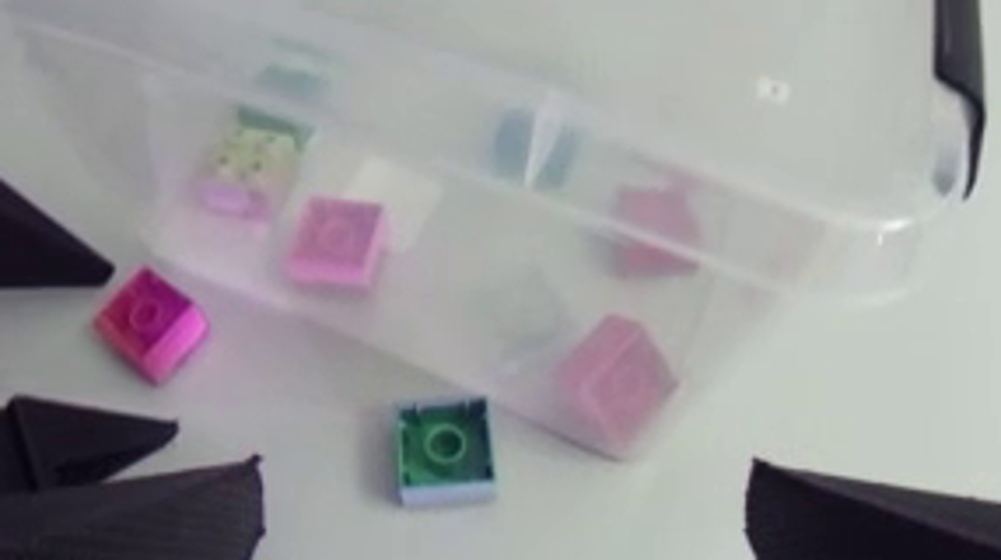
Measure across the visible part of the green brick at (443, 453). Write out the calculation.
Physical size: about 3.3 cm
Edges: (393, 453), (491, 453)
Size in the image = 491 - 393 = 98 px
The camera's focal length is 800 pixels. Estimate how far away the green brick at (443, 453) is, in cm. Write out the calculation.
Depth = focal length * physical size / size in the image = 800 * 3.3 / 98 = 26.9 cm
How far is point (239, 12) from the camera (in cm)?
13.5
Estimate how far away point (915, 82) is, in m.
0.150
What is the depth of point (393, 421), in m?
0.282
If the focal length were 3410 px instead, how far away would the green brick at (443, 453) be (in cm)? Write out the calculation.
Depth = focal length * physical size / size in the image = 3410 * 3.3 / 98 = 114.8 cm
